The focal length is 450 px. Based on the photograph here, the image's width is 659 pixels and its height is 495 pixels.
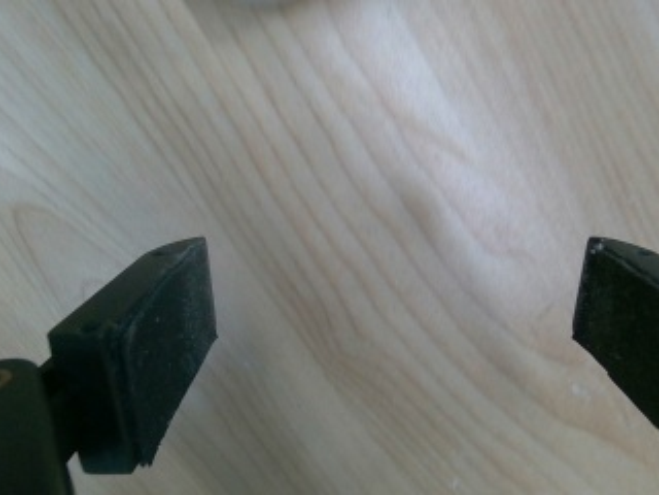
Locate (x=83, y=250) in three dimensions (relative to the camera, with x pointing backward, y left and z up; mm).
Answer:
(-148, 77, -1)

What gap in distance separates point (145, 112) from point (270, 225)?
50 mm

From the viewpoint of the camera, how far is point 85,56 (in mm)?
134

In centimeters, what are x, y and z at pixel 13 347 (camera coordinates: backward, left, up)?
(-15.5, 10.3, -3.3)

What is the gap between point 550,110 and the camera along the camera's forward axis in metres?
0.138

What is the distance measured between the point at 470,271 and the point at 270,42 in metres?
0.097

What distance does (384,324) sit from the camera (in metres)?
0.157

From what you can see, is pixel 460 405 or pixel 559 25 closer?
pixel 559 25

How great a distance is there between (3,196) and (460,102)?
14.3cm

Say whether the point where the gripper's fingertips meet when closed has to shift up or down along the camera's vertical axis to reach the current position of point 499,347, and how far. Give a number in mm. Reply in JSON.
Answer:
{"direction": "down", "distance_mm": 28}

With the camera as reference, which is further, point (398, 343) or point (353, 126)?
point (398, 343)

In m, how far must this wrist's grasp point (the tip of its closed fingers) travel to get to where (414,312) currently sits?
0.049

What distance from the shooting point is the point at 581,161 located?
0.141 metres

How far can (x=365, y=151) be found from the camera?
0.459 feet

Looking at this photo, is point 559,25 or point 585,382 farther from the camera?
point 585,382

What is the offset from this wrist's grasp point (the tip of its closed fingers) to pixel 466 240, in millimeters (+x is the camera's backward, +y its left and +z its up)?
(-37, -27, 11)

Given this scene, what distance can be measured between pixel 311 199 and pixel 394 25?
5.8 cm

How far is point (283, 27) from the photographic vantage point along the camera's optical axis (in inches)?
5.21

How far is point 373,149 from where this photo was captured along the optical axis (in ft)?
0.459

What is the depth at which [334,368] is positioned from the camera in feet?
0.524

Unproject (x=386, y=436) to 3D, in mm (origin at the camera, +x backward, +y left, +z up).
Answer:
(-167, -22, -71)

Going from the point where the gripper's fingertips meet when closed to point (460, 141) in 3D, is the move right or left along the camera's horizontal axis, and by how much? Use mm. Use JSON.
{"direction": "right", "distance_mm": 23}

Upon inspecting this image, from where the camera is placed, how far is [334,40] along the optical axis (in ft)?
0.438

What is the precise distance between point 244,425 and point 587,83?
16.5 cm

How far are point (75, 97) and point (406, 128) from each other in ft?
0.322
